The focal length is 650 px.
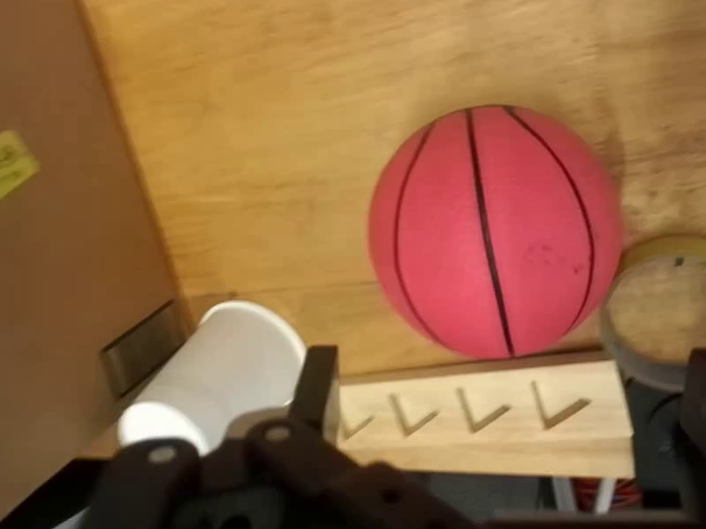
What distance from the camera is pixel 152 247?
18.12 inches

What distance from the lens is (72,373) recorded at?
41.1 centimetres

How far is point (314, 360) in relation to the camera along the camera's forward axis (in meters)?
0.147

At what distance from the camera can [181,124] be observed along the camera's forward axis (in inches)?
16.52

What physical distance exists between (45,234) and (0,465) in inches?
5.21

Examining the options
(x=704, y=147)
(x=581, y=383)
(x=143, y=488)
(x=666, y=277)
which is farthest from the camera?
(x=581, y=383)

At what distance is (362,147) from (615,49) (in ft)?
0.475

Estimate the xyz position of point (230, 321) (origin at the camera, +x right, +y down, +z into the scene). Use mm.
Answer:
(-80, 38, 428)

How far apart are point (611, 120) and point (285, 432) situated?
27.3 cm

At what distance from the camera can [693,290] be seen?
0.341 metres

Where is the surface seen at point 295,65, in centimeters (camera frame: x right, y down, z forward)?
(-3.2, -11.3, 37.6)

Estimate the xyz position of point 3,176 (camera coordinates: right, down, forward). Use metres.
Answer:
(-0.192, -0.048, 0.370)

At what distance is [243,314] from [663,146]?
0.271 m

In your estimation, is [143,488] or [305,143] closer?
[143,488]

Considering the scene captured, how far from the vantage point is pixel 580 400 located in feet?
1.248

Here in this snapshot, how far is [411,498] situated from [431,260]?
196mm

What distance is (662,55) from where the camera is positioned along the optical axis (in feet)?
1.000

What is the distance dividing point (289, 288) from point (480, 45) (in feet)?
0.651

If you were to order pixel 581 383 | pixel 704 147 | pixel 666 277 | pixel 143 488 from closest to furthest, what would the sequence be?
pixel 143 488
pixel 704 147
pixel 666 277
pixel 581 383

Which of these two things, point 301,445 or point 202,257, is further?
point 202,257

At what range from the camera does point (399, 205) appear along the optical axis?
0.290 m

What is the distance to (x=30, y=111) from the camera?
38.8 cm
